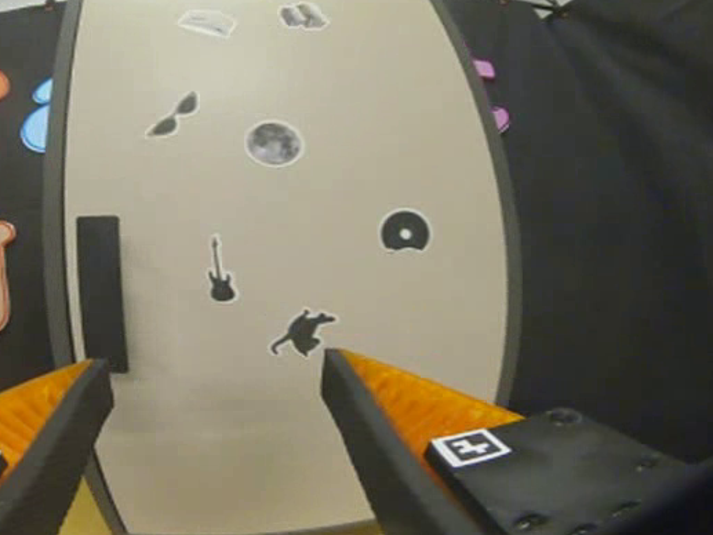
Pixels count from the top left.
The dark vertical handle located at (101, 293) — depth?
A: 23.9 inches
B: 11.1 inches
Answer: B
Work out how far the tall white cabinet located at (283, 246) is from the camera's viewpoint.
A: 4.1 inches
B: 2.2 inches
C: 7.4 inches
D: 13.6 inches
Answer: D
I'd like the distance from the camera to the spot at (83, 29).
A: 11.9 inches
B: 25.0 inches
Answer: A
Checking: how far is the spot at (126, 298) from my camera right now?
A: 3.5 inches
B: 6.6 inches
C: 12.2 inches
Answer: C
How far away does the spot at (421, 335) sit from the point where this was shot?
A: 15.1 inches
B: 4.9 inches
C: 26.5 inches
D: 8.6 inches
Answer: A
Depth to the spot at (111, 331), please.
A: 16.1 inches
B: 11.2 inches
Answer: B
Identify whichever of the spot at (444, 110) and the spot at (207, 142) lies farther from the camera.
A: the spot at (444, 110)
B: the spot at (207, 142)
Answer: A
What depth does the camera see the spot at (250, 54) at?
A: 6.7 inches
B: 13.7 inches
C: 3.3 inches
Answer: B
